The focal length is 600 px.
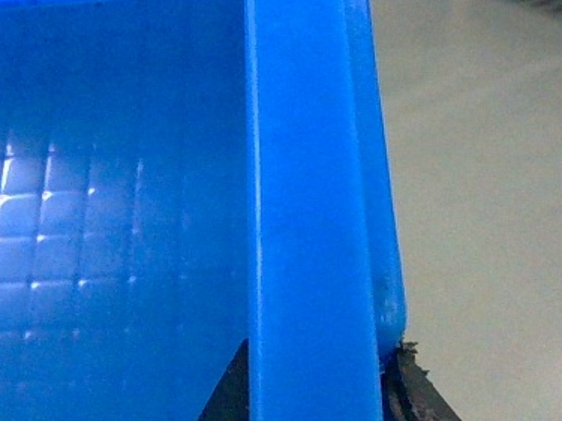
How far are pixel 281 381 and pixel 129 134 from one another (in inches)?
8.47

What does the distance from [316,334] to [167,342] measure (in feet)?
0.55

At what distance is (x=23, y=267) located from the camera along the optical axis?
0.812 ft

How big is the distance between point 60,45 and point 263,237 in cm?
25.3

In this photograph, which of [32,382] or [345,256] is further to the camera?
[32,382]

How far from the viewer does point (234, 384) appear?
0.08 meters

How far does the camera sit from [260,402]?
0.224 ft

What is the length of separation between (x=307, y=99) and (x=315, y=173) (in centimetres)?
1.1

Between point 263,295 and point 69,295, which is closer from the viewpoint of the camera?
point 263,295

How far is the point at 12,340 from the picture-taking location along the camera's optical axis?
235 mm

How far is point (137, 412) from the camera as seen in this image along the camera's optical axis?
0.22 meters

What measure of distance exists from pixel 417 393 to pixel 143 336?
0.17m

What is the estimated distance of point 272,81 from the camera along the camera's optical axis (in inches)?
3.27

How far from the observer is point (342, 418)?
6.9 centimetres

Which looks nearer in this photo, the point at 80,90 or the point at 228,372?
the point at 228,372

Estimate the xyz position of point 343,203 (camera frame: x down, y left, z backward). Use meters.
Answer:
(-0.001, -0.008, -0.076)

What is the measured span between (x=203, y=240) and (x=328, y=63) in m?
0.17

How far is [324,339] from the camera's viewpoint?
0.234 feet

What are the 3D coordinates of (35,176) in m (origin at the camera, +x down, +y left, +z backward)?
(-0.015, 0.109, -0.264)

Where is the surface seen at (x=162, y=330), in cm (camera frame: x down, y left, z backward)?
(4.6, 4.6, -23.0)

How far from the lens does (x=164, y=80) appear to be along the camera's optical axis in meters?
0.28
